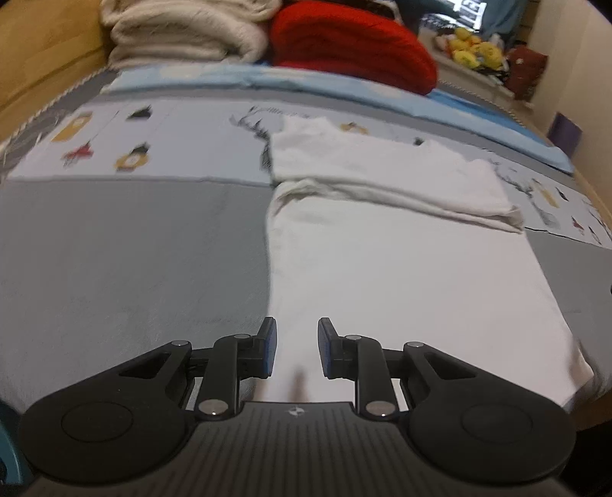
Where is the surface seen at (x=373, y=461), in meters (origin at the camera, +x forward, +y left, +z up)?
(0.043, -0.014, -0.040)

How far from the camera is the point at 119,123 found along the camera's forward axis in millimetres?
451

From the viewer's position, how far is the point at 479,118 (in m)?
0.776

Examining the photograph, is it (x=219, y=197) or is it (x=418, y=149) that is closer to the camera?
(x=219, y=197)

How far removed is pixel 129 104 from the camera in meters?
0.514

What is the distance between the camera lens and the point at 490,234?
0.391 m

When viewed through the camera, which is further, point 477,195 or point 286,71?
point 286,71

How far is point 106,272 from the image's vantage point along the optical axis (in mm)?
255

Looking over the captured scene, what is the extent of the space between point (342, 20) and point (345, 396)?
0.897 meters

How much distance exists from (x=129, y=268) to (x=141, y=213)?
85 mm

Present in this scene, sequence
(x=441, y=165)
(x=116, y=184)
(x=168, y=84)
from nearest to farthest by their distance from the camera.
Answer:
(x=116, y=184)
(x=441, y=165)
(x=168, y=84)

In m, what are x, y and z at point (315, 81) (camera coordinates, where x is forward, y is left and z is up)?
(0.674, -0.045, 0.477)

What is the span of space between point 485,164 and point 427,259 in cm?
36.2

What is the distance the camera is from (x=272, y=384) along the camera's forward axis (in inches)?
8.50

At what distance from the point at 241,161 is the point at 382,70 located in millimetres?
679

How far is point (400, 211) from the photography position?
1.250 feet

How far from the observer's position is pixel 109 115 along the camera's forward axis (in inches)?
18.63

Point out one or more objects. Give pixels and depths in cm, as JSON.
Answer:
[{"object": "bed", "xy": [134, 249], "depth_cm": 28.0}]
